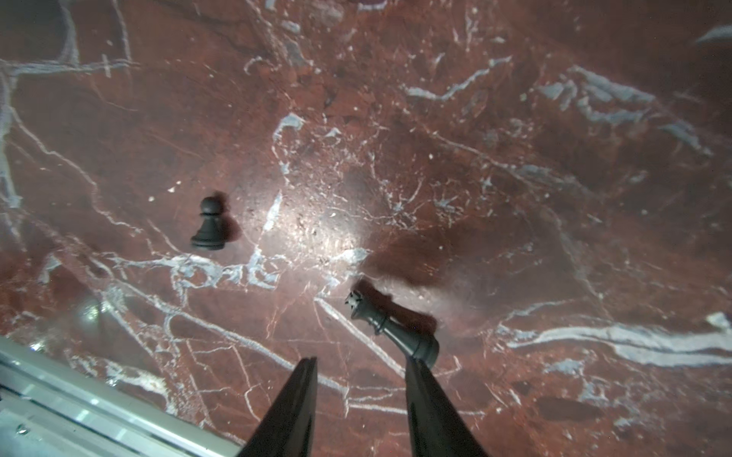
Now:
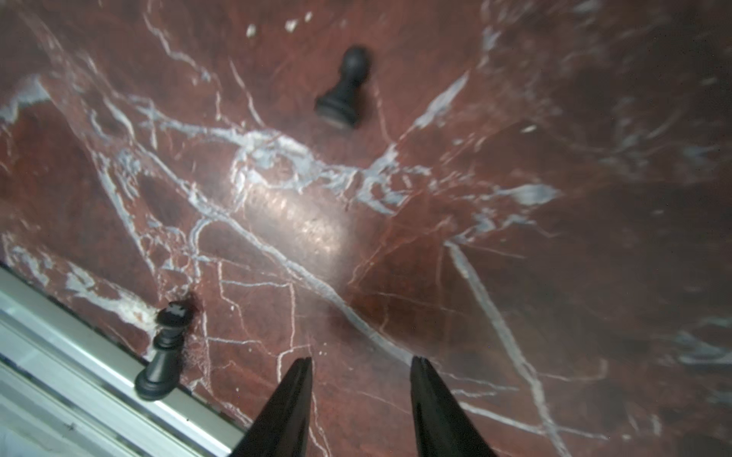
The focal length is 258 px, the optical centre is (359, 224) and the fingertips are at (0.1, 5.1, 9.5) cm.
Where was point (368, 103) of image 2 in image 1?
[232, 223]
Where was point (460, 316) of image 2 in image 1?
[345, 345]
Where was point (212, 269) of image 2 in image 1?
[184, 346]
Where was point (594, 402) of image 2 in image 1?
[462, 388]
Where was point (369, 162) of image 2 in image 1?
[247, 258]
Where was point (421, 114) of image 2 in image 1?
[265, 222]
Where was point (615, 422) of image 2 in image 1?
[484, 400]
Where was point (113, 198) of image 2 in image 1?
[114, 315]
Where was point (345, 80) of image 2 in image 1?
[207, 217]
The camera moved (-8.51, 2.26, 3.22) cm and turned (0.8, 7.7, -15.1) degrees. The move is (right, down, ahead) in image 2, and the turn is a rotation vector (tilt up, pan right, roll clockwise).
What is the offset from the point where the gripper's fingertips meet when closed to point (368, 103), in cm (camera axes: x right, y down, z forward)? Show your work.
Same point in image 1: (232, 223)
Lens distortion: small
With the camera's turn undone = (232, 223) rotated by (-0.8, -7.7, 15.1) degrees = (191, 186)
Parallax in x = 191 - 368 = -177 px
Pixels from centre = 191 - 359 = -168 px
Depth = (focal length · move right - pixels from centre · move ahead) / parallax = (258 · (-8.51) - (-168) · 3.22) / (-177) = (-2195.58 - (-540.96)) / (-177) = -1654.62 / (-177) = 9.3 cm
Right of the camera ≈ 0.4 cm
Down from the camera ≈ -4.1 cm
From the fingertips = (right, down, depth) - fingertips = (0.4, -4.1, 9.3) - (0.1, 5.1, 9.5) = (0.3, -9.2, -0.2) cm
If I closed now, would that point be between the fingertips? no
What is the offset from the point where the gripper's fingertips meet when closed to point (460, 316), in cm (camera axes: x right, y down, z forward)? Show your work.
Same point in image 1: (345, 345)
Lens distortion: small
With the camera's turn undone = (345, 345) rotated by (-0.8, -7.7, 15.1) degrees = (277, 340)
Parallax in x = 277 - 460 = -183 px
Pixels from centre = 277 - 359 = -82 px
Depth = (focal length · move right - pixels from centre · move ahead) / parallax = (258 · (-8.51) - (-82) · 3.22) / (-183) = (-2195.58 - (-264.04)) / (-183) = -1931.54 / (-183) = 10.6 cm
Right of the camera ≈ 4.2 cm
Down from the camera ≈ 3.5 cm
From the fingertips = (right, down, depth) - fingertips = (4.2, 3.5, 10.6) - (0.1, 5.1, 9.5) = (4.1, -1.6, 1.1) cm
If I closed now, would that point be between the fingertips? no
